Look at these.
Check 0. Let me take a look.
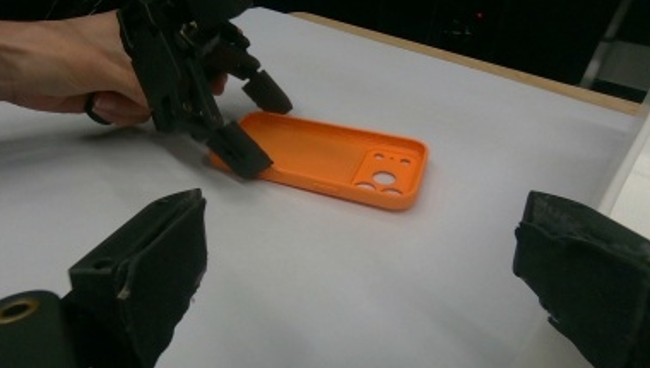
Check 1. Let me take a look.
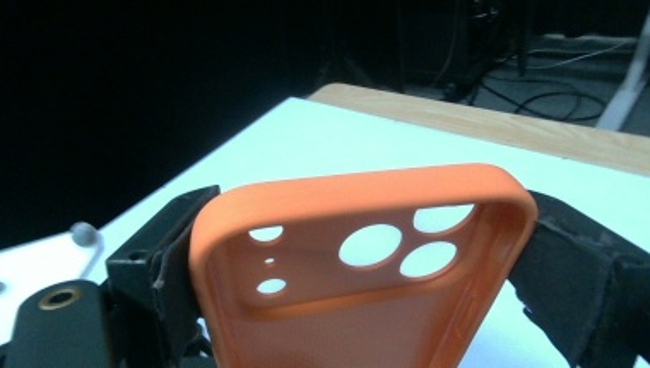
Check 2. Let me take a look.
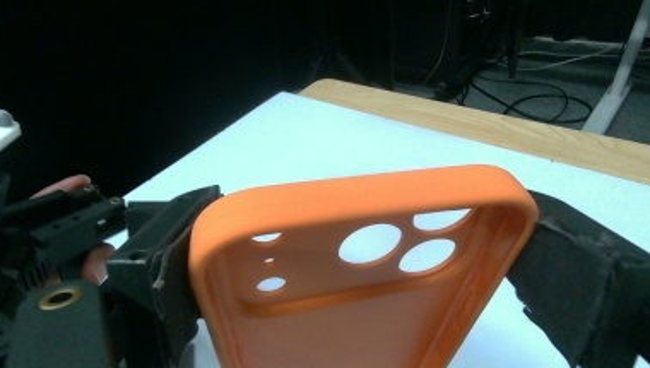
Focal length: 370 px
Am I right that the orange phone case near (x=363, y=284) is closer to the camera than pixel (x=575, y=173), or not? yes
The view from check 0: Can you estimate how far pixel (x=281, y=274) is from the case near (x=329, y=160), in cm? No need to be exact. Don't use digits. eleven centimetres
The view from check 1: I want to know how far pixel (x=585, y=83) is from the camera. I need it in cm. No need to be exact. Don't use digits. one hundred fifty-seven centimetres
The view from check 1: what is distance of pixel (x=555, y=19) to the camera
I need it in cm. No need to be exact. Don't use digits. one hundred eighty-five centimetres
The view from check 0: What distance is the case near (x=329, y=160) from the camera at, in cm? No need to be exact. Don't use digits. twenty-eight centimetres
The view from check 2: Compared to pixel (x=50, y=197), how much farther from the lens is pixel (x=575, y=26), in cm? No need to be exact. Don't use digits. one hundred sixty centimetres
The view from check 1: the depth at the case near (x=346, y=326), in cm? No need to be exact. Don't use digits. ten centimetres
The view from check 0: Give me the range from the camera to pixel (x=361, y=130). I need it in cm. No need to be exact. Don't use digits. thirty centimetres
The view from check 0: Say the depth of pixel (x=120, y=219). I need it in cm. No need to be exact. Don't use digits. twenty-three centimetres
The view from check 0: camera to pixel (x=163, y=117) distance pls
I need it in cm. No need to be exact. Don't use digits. twenty-three centimetres
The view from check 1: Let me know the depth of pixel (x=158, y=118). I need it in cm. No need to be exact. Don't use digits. one hundred five centimetres
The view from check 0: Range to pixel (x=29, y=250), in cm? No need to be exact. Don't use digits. twenty-one centimetres
